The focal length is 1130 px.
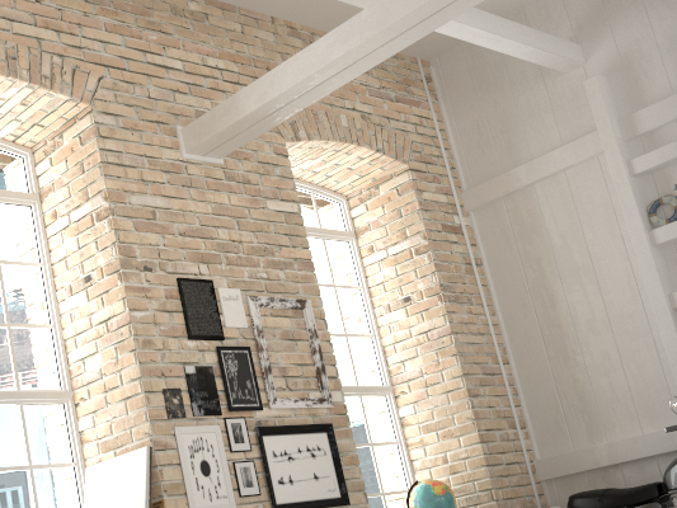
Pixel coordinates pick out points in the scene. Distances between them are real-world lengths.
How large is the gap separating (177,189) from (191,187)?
0.46 feet

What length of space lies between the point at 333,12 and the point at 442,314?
8.00 ft

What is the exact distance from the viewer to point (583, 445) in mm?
8956

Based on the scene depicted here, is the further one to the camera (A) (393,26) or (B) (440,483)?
(B) (440,483)

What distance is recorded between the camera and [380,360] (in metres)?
9.27

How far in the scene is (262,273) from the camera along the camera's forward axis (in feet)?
24.5

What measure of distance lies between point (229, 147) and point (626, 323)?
334 centimetres

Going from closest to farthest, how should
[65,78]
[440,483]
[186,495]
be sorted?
[186,495]
[65,78]
[440,483]

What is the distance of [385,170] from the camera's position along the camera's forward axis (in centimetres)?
932

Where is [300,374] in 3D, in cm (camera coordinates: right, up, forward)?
(-25, -78, 742)

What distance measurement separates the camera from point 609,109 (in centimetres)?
890

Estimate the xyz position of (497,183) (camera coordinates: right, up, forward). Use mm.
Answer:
(1235, 554, 9513)

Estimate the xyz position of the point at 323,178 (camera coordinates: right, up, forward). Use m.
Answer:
(-0.13, 0.61, 9.29)

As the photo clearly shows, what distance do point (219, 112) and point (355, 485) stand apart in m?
2.56

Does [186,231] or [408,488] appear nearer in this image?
[186,231]

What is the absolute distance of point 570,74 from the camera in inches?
365

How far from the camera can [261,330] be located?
7248 mm

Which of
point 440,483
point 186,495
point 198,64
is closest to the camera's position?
point 186,495

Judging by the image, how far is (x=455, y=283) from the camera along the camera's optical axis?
9196mm

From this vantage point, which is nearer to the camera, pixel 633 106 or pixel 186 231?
pixel 186 231

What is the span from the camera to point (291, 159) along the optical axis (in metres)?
8.74

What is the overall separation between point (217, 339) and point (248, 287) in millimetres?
533

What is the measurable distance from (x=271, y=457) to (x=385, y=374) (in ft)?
8.01
